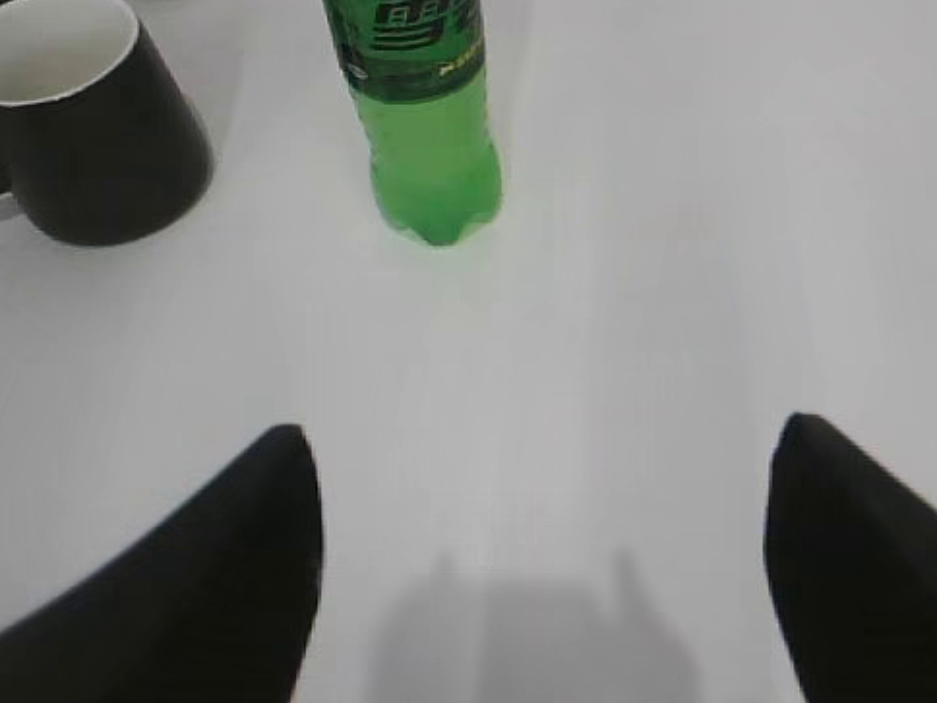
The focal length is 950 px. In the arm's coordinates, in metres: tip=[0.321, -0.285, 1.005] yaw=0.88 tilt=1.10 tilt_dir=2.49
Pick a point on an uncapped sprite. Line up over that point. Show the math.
Uncapped sprite: at (409, 53)
Where the gripper would land: below the image
Gap right in the image ≈ -0.055 m
Gap up in the image ≈ 0.234 m
Image right, in the arm's axes = (cos(yaw), sin(yaw)) = (cos(0.88), sin(0.88)) = (0.637, 0.771)
Image up, in the arm's axes = (-sin(yaw), cos(yaw)) = (-0.771, 0.637)
Move = gap right × image right + gap up × image up = -0.055 × (0.637, 0.771) + 0.234 × (-0.771, 0.637) = (-0.215, 0.107) m
New position = tip + move = (0.321, -0.285) + (-0.215, 0.107) = (0.106, -0.178) m
Length of the move = √((-0.215)² + 0.107²) = 0.240 m
Lined up before moving (within 0.02 m)? 0.240 ≥ 0.02, so no
